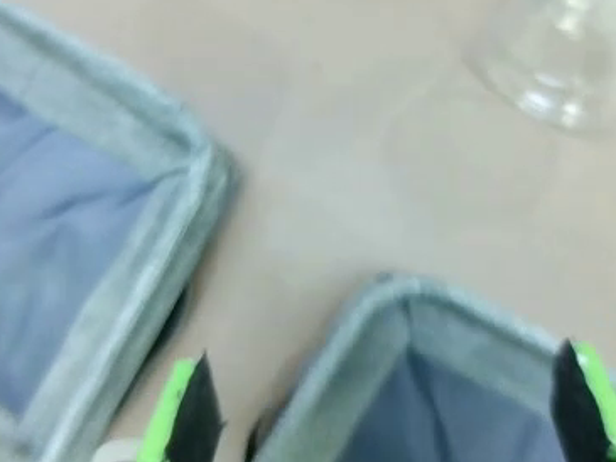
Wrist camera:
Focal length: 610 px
Operator: What is the Euclidean distance between the spot at (385, 312) and the spot at (313, 370) (inches)? Format: JSON
Robot: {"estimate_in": 3.1}
Operator: camera to the spot at (385, 312) distance pls
(Unit: inches) Format: JSON
Robot: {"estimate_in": 12.1}
Operator: Taking depth into account, what's the distance between the spot at (22, 439) and the spot at (589, 171) (inches)? Format: JSON
Robot: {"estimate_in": 13.9}
Operator: Estimate the distance between the camera and the spot at (589, 171). (Unit: inches) Format: JSON
Robot: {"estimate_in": 13.0}
Operator: How far does the camera sit from the spot at (313, 370) (inches)? Format: JSON
Robot: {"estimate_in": 9.4}
Operator: Is the spot at (287, 336) less than 7 inches out from the lens? Format: JSON
Robot: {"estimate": false}
